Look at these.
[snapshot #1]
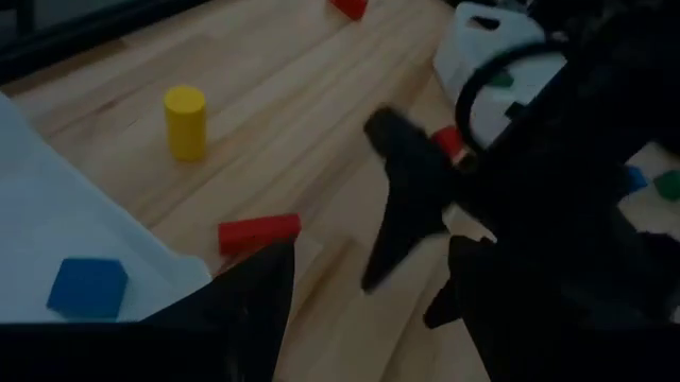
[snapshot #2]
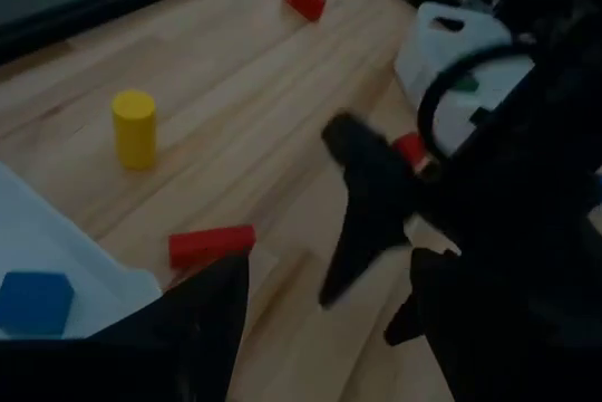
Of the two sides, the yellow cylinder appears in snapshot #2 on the left.
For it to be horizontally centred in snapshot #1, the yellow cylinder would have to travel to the right.
